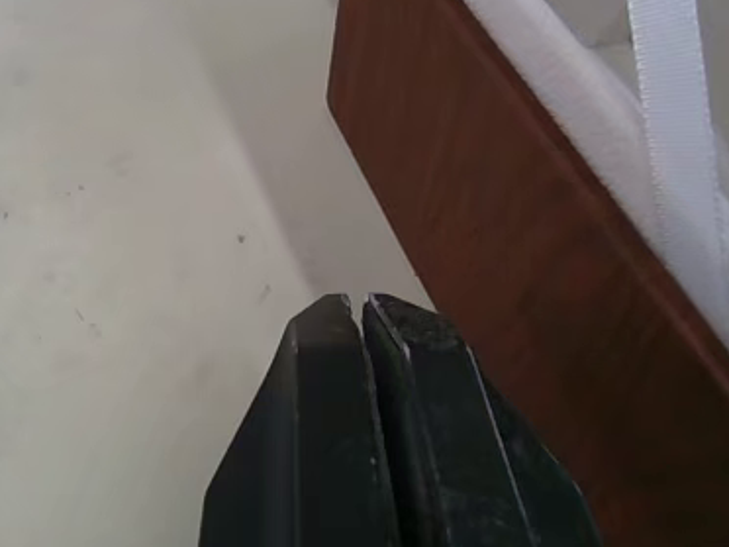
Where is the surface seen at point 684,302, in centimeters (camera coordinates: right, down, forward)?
(3.4, 0.3, 8.6)

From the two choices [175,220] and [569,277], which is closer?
[569,277]

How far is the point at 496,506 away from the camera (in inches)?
2.50

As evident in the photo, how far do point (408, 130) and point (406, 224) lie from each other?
19 millimetres

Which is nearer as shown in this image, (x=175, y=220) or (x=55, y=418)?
(x=55, y=418)

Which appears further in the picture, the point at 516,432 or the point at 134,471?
the point at 134,471

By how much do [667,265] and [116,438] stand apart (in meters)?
0.08

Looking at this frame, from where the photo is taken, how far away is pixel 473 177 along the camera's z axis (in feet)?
0.39

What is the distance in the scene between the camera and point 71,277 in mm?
135

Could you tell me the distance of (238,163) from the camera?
154 mm

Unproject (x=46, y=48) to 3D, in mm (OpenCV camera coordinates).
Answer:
(-71, -50, 165)

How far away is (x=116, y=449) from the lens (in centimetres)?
11.9

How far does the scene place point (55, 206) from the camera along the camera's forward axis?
142 millimetres

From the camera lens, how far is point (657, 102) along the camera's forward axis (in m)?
0.08

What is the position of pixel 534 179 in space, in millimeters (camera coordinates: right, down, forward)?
(22, -12, 104)

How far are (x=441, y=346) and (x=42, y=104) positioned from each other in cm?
11.3

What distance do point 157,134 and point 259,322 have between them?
4.8 centimetres

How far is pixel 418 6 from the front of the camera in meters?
0.12

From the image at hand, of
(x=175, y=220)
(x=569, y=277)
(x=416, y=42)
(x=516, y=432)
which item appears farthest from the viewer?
(x=175, y=220)

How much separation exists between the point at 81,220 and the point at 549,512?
0.11 metres

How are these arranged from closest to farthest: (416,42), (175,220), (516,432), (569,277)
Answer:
(516,432), (569,277), (416,42), (175,220)

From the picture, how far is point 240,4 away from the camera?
180 millimetres

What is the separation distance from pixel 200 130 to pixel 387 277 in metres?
0.05
